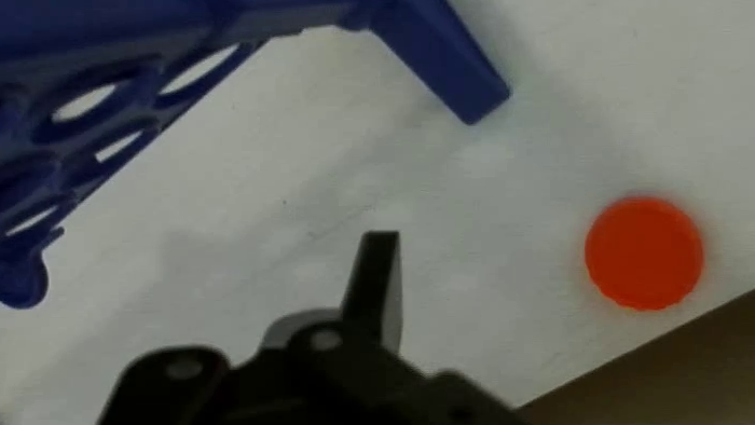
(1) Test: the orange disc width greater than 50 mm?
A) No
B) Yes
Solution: A)
